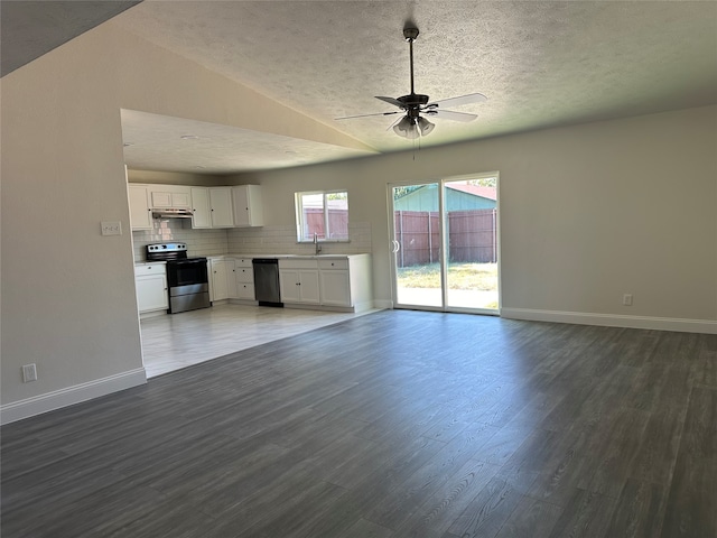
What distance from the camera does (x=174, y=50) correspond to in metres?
3.95

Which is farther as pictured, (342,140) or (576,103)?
(342,140)

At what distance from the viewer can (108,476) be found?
2479 mm

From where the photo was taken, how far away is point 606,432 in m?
2.71

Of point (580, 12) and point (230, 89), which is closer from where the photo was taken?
point (580, 12)

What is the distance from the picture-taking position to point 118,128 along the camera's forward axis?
3.76 m

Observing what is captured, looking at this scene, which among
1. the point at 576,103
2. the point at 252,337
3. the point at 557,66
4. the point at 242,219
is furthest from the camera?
the point at 242,219

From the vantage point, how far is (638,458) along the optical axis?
7.90 ft

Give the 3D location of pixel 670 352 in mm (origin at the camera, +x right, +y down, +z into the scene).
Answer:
(2927, 783, 4227)

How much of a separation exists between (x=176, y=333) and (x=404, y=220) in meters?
3.67

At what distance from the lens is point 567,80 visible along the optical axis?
13.5 ft

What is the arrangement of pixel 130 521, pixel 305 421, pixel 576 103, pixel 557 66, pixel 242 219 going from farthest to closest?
pixel 242 219 → pixel 576 103 → pixel 557 66 → pixel 305 421 → pixel 130 521

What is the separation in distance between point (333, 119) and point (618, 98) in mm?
3070

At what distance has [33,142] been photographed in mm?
3314

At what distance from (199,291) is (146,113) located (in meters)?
4.54

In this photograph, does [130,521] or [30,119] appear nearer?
[130,521]

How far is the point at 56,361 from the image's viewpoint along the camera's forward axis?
349 centimetres

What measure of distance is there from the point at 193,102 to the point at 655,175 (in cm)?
493

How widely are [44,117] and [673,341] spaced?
6.01 meters

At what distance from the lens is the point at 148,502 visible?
2213 mm

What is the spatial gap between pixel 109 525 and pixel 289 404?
1.49m

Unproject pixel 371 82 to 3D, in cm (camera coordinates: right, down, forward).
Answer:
(13, -181, 438)

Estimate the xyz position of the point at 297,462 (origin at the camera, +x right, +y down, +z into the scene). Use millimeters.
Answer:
(-344, 1088, 2535)
